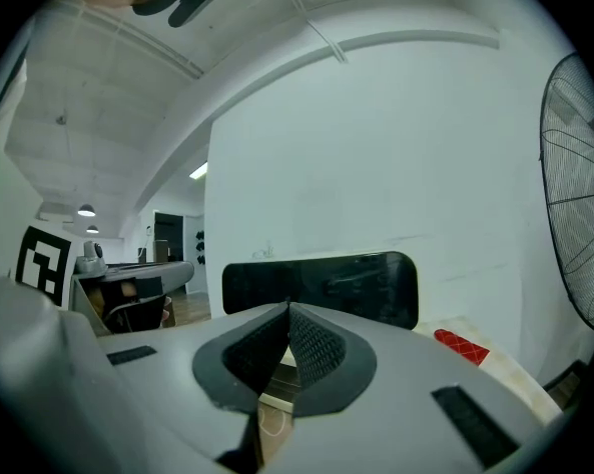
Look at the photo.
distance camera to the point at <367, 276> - 5.2 in
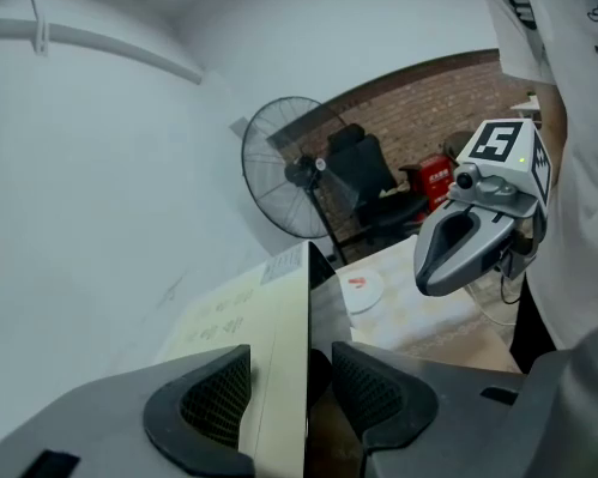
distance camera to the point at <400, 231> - 51.2 in
